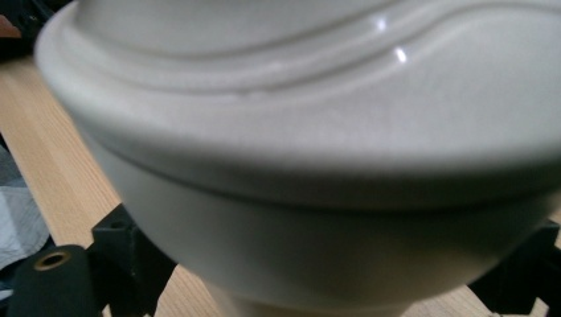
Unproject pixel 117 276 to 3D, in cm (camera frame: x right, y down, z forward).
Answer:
(-3.8, 2.8, 6.7)

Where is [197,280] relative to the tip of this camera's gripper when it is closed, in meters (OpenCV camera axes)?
(-0.054, 0.060, 0.044)

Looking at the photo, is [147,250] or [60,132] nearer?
[147,250]

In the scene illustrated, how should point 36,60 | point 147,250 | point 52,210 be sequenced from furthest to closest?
point 36,60 > point 52,210 > point 147,250

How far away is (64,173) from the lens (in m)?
0.21

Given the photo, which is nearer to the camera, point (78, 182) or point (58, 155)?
point (78, 182)

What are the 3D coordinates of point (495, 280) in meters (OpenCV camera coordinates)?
(0.054, 0.031, 0.071)

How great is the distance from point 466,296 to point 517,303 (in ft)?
0.29

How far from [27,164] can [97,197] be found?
7.5 cm

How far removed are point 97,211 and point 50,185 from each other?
0.160 feet

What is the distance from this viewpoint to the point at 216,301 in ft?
0.48

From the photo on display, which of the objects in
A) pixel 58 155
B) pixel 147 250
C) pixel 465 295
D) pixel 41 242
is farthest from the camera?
pixel 41 242

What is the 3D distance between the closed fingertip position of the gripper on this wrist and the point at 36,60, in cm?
39.1

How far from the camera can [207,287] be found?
0.15 meters

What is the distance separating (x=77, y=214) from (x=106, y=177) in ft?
0.10

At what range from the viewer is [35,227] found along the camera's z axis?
0.26m

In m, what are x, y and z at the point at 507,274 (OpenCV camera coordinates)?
(0.055, 0.028, 0.068)

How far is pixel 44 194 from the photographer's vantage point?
19.9 centimetres

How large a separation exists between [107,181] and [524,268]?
229mm

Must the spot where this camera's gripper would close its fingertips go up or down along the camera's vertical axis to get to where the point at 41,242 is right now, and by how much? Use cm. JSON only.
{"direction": "down", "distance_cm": 6.7}

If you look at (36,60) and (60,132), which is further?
(36,60)

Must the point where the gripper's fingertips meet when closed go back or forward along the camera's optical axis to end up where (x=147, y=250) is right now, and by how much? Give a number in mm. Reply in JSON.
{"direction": "back", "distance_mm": 42}

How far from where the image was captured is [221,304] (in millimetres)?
145

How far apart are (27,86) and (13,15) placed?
2.96 inches

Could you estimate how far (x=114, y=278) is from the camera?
0.220ft

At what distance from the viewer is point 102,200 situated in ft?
0.64

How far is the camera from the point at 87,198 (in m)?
0.20
